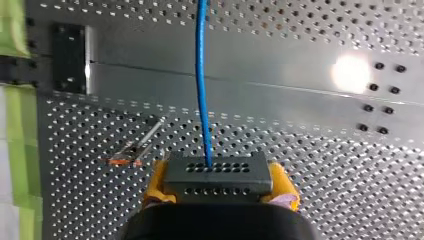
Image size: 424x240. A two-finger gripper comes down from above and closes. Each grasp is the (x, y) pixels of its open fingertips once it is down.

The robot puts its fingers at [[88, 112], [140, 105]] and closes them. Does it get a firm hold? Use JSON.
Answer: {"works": false, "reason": "misses"}

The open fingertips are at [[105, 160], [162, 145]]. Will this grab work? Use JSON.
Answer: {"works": true}

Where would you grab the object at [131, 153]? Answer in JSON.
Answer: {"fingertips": [[113, 129], [148, 174]]}

